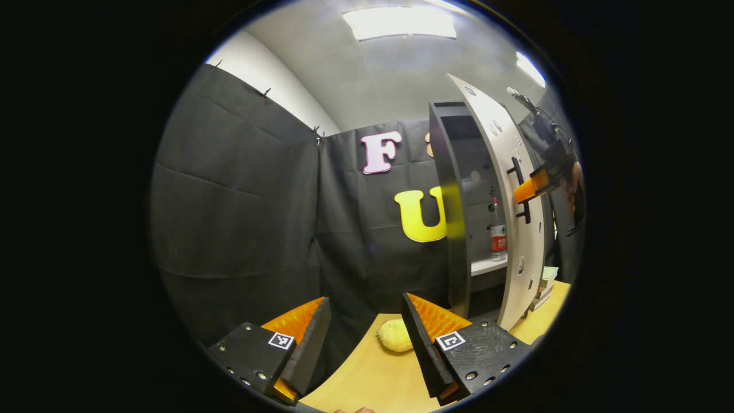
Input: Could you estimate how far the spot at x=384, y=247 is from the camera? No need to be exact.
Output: 1029 mm
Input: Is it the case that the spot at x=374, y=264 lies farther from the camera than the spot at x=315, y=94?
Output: no
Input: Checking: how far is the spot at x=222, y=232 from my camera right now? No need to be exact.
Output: 667 mm
